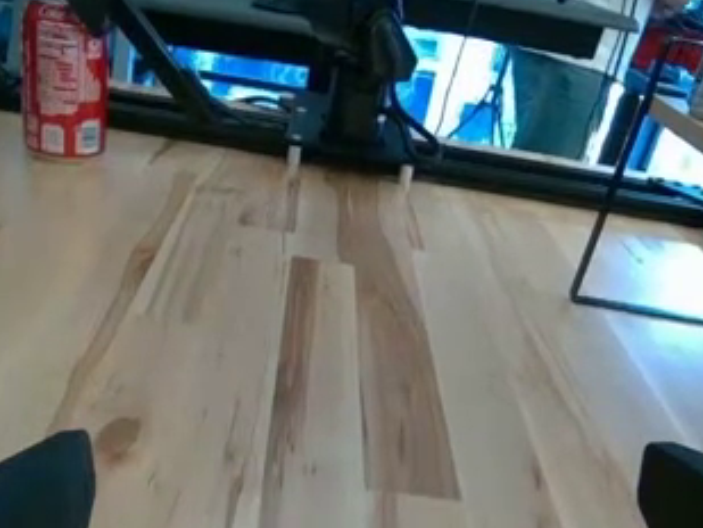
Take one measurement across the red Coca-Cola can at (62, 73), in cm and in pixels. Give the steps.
Actual size: about 6.3 cm
Edges: (23, 73), (108, 73)
Size in pixels = 108 - 23 = 85 px
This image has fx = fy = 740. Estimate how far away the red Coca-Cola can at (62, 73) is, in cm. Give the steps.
Distance = focal length * actual size / size in pixels = 740 * 6.3 / 85 = 54.8 cm
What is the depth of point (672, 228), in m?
0.72
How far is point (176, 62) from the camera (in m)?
0.68
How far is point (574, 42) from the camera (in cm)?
106.3
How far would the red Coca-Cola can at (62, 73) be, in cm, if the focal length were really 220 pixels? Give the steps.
Distance = focal length * actual size / size in pixels = 220 * 6.3 / 85 = 16.3 cm
